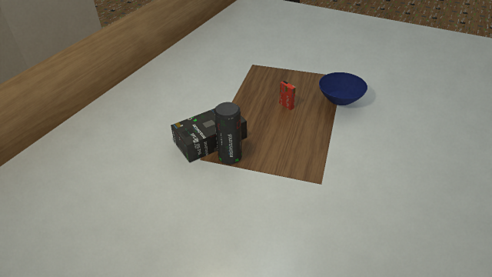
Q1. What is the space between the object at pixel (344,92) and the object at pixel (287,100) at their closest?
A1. 0.071 m

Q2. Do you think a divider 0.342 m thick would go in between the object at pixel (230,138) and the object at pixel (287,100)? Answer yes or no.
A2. no

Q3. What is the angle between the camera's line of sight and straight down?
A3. 49°

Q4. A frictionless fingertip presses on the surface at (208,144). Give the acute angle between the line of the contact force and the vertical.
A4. 90°

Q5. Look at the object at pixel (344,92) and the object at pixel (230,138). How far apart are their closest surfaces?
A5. 0.269 m

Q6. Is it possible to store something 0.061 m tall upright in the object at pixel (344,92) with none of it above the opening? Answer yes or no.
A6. no

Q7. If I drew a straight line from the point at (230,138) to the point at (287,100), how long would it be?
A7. 0.249 m

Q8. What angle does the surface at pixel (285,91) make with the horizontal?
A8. 89°

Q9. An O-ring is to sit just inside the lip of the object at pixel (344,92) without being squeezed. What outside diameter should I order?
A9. 0.119 m

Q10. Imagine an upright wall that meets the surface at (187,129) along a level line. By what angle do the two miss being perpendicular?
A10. 0°

